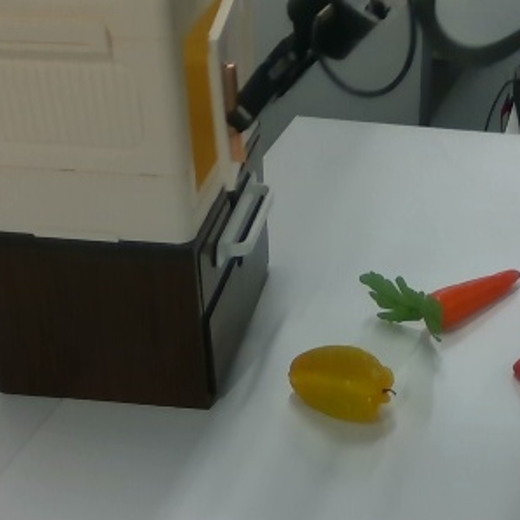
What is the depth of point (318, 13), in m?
0.959
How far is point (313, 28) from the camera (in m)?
0.966
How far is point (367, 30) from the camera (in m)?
0.975
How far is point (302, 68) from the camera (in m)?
1.008
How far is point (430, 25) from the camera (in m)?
0.851
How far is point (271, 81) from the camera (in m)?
0.979
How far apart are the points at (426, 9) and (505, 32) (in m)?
0.065
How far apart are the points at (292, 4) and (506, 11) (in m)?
0.238
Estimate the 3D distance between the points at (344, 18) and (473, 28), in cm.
16.6
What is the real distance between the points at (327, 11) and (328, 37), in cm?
2.3
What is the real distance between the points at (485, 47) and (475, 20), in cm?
2.5
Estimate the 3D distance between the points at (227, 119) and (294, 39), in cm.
12.1
